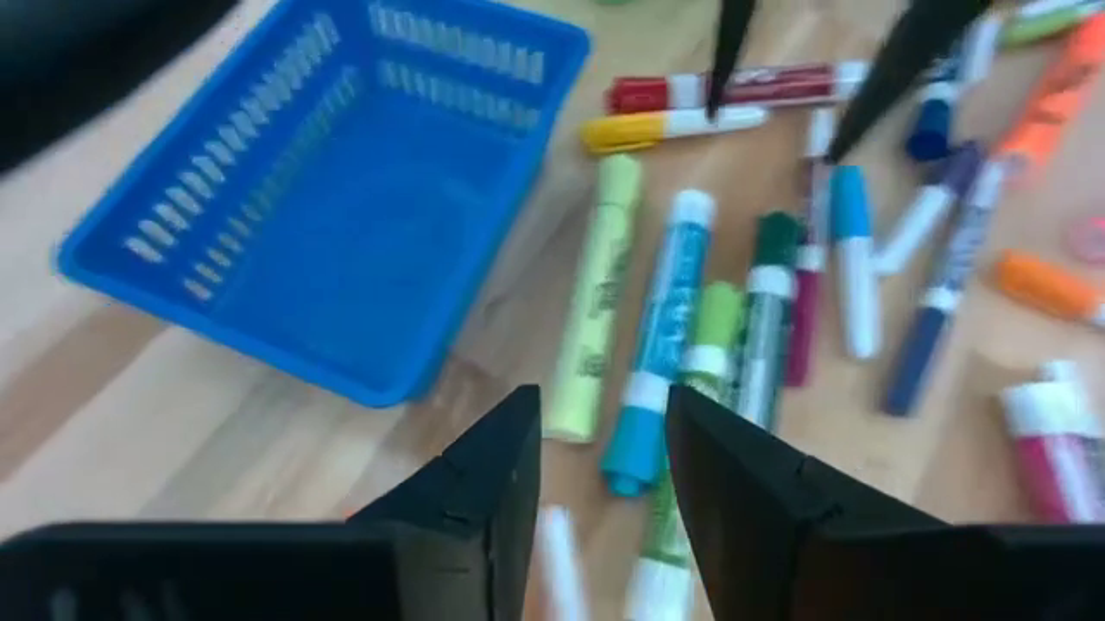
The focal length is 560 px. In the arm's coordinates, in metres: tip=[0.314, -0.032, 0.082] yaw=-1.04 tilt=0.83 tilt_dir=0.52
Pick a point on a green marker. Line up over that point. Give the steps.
Green marker: pixel (584, 347)
Spot straight below the gripper: (582, 497)
Gap right in the picture ≈ 0.000 m
Gap up in the picture ≈ 0.048 m
Picture right, in the arm's axes = (cos(yaw), sin(yaw)) = (cos(-1.04), sin(-1.04)) = (0.506, -0.862)
Picture up, in the arm's axes = (-sin(yaw), cos(yaw)) = (0.862, 0.506)
Move = gap right · picture right + gap up · picture up = 0.000 · (0.506, -0.862) + 0.048 · (0.862, 0.506) = (0.041, 0.024) m
Target = tip + move = (0.314, -0.032) + (0.041, 0.024) = (0.355, -0.008) m
Length of the move = √(0.041² + 0.024²) = 0.048 m
Already lined up (within 0.02 m)? 0.048 ≥ 0.02, so no
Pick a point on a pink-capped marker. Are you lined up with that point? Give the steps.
Pink-capped marker: pixel (812, 181)
Spot straight below the gripper: (582, 497)
Gap right in the picture ≈ 0.104 m
Gap up in the picture ≈ 0.134 m
Picture right, in the arm's axes = (cos(yaw), sin(yaw)) = (cos(-1.04), sin(-1.04)) = (0.506, -0.862)
Picture up, in the arm's axes = (-sin(yaw), cos(yaw)) = (0.862, 0.506)
Move = gap right · picture right + gap up · picture up = 0.104 · (0.506, -0.862) + 0.134 · (0.862, 0.506) = (0.168, -0.022) m
Target = tip + move = (0.314, -0.032) + (0.168, -0.022) = (0.482, -0.054) m
Length of the move = √(0.168² + (-0.022)²) = 0.169 m
Lined up (within 0.02 m)? 0.169 ≥ 0.02, so no
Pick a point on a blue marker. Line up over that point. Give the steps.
Blue marker: pixel (634, 456)
Spot straight below the gripper: (582, 497)
Gap right in the picture ≈ 0.016 m
Gap up in the picture ≈ 0.010 m
Picture right, in the arm's axes = (cos(yaw), sin(yaw)) = (cos(-1.04), sin(-1.04)) = (0.506, -0.862)
Picture up, in the arm's axes = (-sin(yaw), cos(yaw)) = (0.862, 0.506)
Move = gap right · picture right + gap up · picture up = 0.016 · (0.506, -0.862) + 0.010 · (0.862, 0.506) = (0.017, -0.009) m
Target = tip + move = (0.314, -0.032) + (0.017, -0.009) = (0.331, -0.041) m
Length of the move = √(0.017² + (-0.009)²) = 0.019 m
Already lined up (within 0.02 m)? 0.019 < 0.02, so yes
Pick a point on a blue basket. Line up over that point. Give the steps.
Blue basket: pixel (297, 226)
Spot straight below the gripper: (582, 497)
Gap right in the picture ≈ -0.115 m
Gap up in the picture ≈ 0.105 m
Picture right, in the arm's axes = (cos(yaw), sin(yaw)) = (cos(-1.04), sin(-1.04)) = (0.506, -0.862)
Picture up, in the arm's axes = (-sin(yaw), cos(yaw)) = (0.862, 0.506)
Move = gap right · picture right + gap up · picture up = -0.115 · (0.506, -0.862) + 0.105 · (0.862, 0.506) = (0.032, 0.152) m
Target = tip + move = (0.314, -0.032) + (0.032, 0.152) = (0.346, 0.120) m
Length of the move = √(0.032² + 0.152²) = 0.155 m
Already lined up (within 0.02 m)? 0.155 ≥ 0.02, so no
